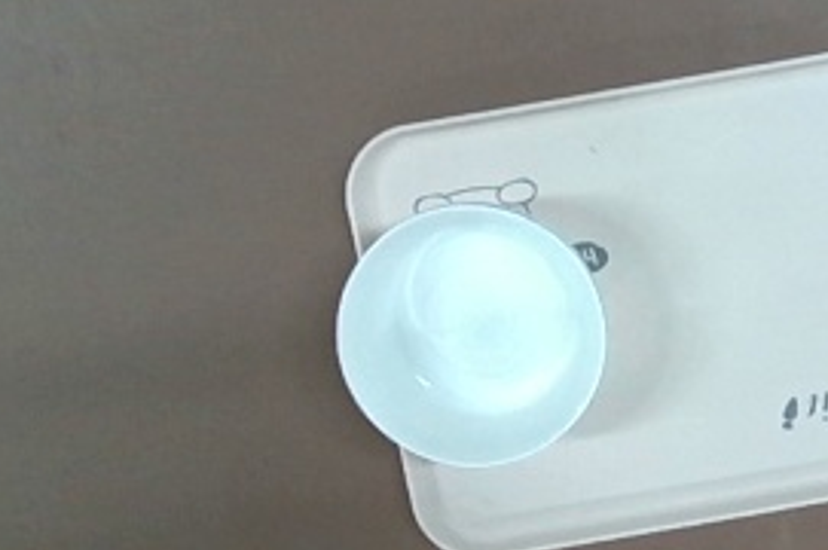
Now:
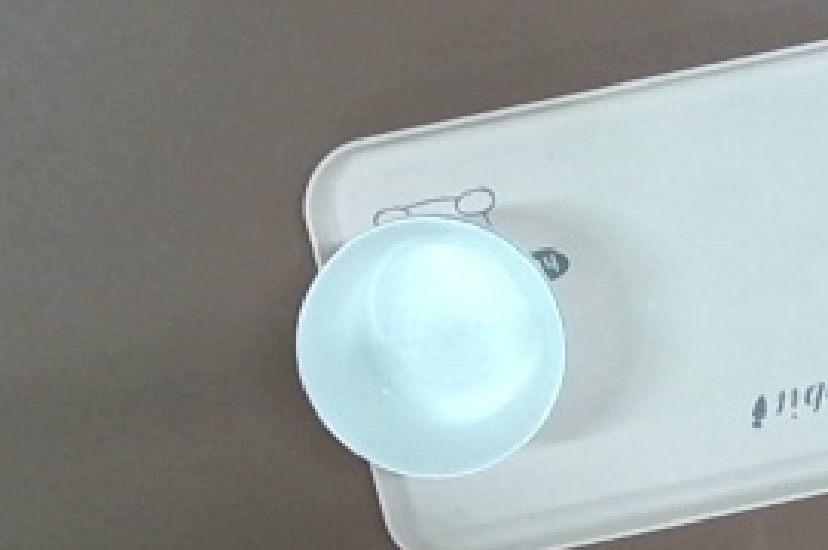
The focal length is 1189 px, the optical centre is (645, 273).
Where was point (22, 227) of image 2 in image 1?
[62, 199]
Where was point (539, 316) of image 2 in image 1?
[578, 308]
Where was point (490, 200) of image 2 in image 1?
[532, 190]
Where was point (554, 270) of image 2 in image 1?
[594, 263]
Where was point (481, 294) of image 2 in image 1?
[520, 285]
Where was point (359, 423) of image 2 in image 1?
[393, 409]
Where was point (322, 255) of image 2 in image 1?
[362, 239]
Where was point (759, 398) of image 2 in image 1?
[791, 400]
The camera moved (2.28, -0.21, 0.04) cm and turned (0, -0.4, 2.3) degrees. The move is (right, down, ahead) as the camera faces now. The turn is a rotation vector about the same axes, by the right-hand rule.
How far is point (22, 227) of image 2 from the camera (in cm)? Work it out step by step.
Same point in image 1: (62, 199)
Lens distortion: small
With the camera's turn undone = (62, 199) rotated by (0, 0.4, -2.3) degrees = (70, 222)
Shift in x = 70 - 22 = 48 px
Pixels from centre = 70 - 645 = -575 px
Depth = (focal length * move right - pixels from centre * move ahead) / shift = (1189 * 2.28 - (-575) * 0.04) / 48 = (2710.92 - (-23)) / 48 = 2733.92 / 48 = 57.0 cm
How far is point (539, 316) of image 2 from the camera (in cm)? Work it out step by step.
Same point in image 1: (578, 308)
Lens distortion: small
With the camera's turn undone = (578, 308) rotated by (0, 0.4, -2.3) degrees = (588, 310)
Shift in x = 588 - 539 = 49 px
Pixels from centre = 588 - 645 = -57 px
Depth = (focal length * move right - pixels from centre * move ahead) / shift = (1189 * 2.28 - (-57) * 0.04) / 49 = (2710.92 - (-2.28)) / 49 = 2713.2 / 49 = 55.4 cm
